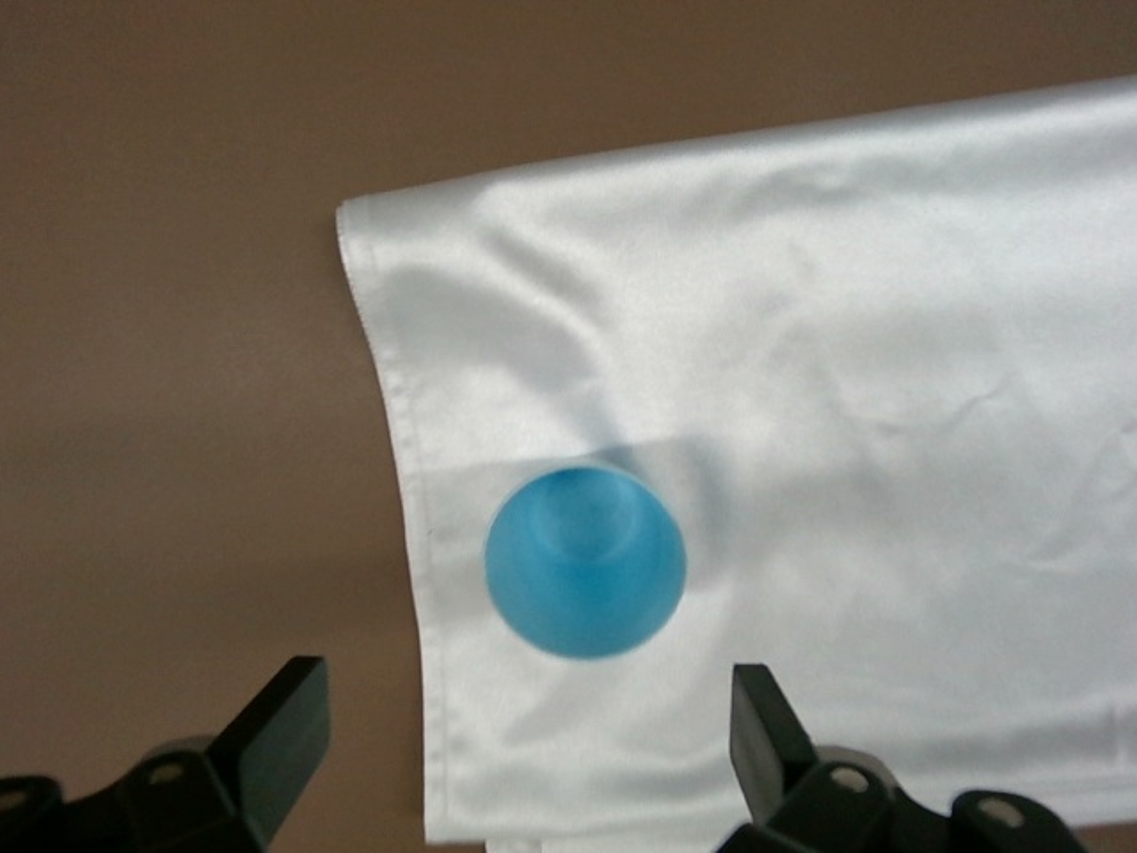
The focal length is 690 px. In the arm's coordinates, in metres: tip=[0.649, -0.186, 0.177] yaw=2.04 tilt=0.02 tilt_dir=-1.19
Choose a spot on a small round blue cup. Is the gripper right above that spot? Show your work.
Small round blue cup: at (587, 560)
Where the gripper would land: (562, 531)
Offset right in the image ≈ 0.012 m
Offset up in the image ≈ -0.015 m
Image right, in the arm's axes = (cos(yaw), sin(yaw)) = (cos(2.04), sin(2.04)) = (-0.452, 0.892)
Image up, in the arm's axes = (-sin(yaw), cos(yaw)) = (-0.892, -0.452)
Move = offset right · image right + offset up · image up = 0.012 · (-0.452, 0.892) + (-0.015) · (-0.892, -0.452) = (0.008, 0.017) m
Target = tip + move = (0.649, -0.186) + (0.008, 0.017) = (0.657, -0.169) m
Length of the move = √(0.008² + 0.017²) = 0.019 m
Lined up (within 0.02 m)? 0.019 < 0.02, so yes
